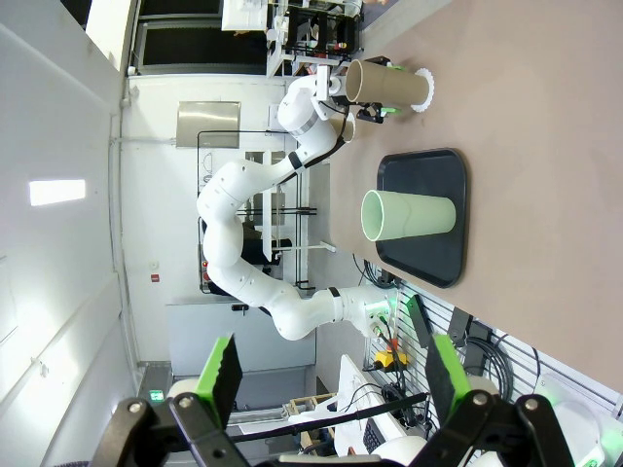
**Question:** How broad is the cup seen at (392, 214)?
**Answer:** roughly 72 millimeters

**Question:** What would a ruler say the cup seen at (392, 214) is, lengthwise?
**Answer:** roughly 176 millimeters

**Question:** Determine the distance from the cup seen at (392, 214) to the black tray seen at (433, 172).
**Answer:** roughly 184 millimeters

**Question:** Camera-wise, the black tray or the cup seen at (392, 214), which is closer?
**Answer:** the cup

